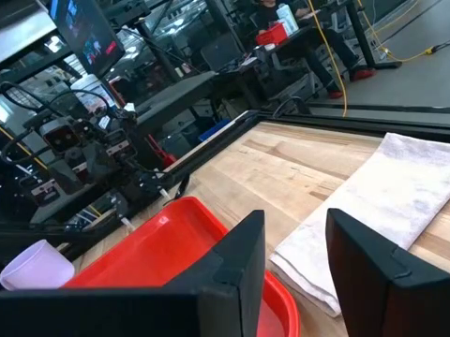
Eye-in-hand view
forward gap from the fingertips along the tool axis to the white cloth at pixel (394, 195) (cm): 20.7
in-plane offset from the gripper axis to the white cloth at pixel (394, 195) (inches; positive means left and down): [-5.1, 3.4]
